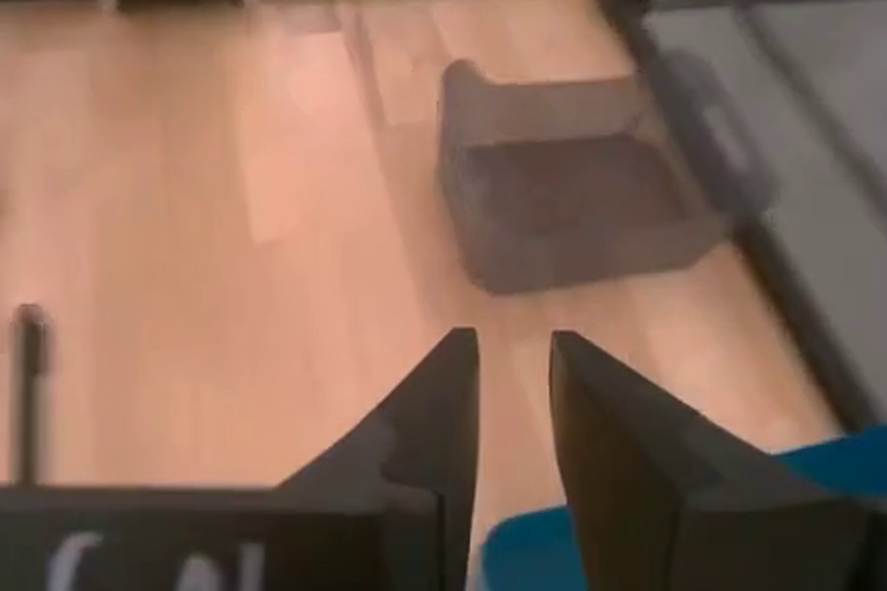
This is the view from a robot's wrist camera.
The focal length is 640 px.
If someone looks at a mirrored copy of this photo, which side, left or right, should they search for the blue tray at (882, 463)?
left

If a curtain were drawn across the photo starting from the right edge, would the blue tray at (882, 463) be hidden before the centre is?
yes

